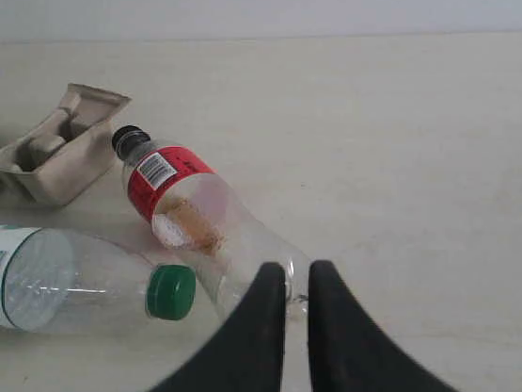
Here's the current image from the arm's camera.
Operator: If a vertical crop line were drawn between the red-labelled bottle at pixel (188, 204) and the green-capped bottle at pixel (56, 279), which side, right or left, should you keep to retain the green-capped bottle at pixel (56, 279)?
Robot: left
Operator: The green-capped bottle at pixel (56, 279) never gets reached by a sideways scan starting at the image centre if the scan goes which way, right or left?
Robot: right
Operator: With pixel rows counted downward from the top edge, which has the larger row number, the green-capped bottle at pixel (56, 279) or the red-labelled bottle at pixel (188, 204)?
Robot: the green-capped bottle
